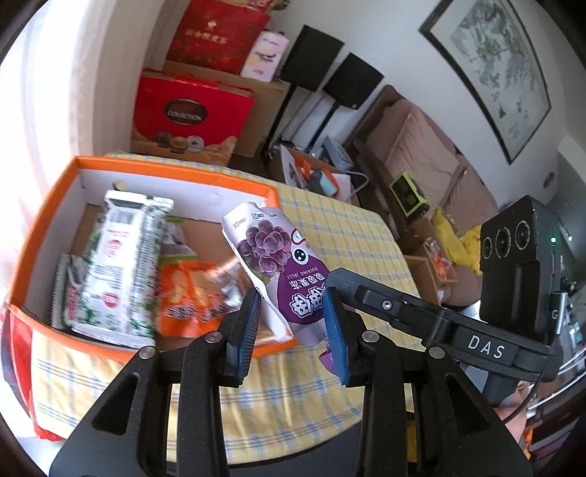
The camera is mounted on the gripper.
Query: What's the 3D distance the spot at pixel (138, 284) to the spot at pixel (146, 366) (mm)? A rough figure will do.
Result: Straight line: 123 mm.
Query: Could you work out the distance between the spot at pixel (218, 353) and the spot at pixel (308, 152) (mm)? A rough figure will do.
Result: Best guess: 1057 mm.
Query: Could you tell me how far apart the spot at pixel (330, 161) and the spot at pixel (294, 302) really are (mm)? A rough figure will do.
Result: Estimated: 1003 mm.
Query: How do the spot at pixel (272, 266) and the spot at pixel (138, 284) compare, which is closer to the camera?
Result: It's the spot at pixel (272, 266).
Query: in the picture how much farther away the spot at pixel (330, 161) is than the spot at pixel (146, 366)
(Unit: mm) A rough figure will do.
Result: Around 967 mm deeper.
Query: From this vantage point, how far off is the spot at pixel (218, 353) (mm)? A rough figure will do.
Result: 72 mm or so.
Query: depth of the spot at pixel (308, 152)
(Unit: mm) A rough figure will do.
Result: Approximately 1024 mm.
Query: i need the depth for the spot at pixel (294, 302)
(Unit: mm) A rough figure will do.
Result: Around 121 mm.
